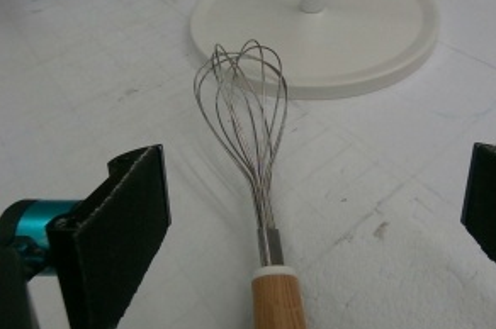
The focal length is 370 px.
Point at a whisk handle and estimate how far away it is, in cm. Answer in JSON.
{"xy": [281, 323], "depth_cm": 13.7}
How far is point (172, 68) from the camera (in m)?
0.287
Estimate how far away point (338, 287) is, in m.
0.161
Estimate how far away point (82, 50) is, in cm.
31.4
